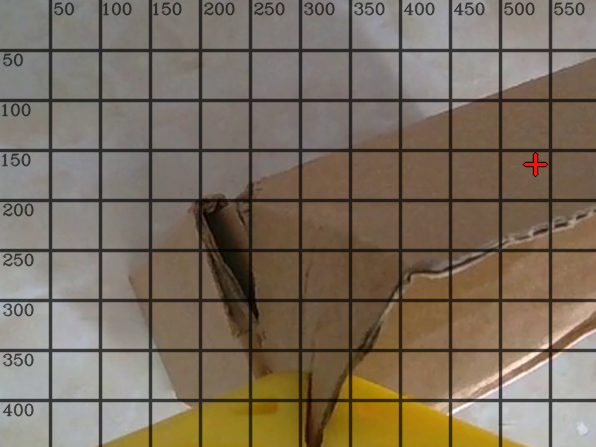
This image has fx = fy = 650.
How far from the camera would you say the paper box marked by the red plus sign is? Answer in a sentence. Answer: That's 0.092 meters.
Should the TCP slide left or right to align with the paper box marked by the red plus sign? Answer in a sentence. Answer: That's right.
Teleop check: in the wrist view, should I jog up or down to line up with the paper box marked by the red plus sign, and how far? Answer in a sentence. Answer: Offset is 0.032 meters up.
